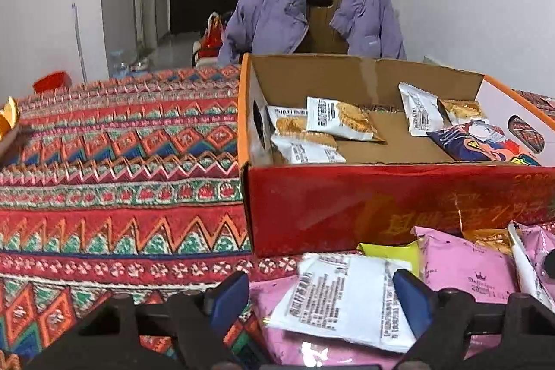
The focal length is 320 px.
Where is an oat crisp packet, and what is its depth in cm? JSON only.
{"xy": [332, 117], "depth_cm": 32.5}
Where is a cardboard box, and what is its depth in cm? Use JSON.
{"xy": [401, 183], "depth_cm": 18.1}
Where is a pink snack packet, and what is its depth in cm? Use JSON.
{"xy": [291, 349], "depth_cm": 12.8}
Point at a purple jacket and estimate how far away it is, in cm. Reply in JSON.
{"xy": [267, 21], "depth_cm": 96.4}
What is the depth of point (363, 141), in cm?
33.0
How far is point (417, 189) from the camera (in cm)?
18.7
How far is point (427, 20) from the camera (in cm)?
133.0
